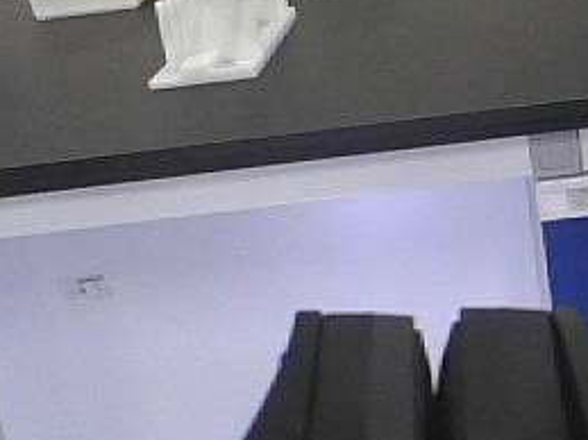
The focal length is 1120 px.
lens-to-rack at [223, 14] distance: 40 inches
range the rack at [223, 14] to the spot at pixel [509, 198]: 17 inches
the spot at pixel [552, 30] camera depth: 39 inches
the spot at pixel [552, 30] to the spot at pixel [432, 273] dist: 16 inches
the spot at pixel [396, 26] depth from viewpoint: 43 inches
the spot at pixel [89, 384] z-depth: 56 inches
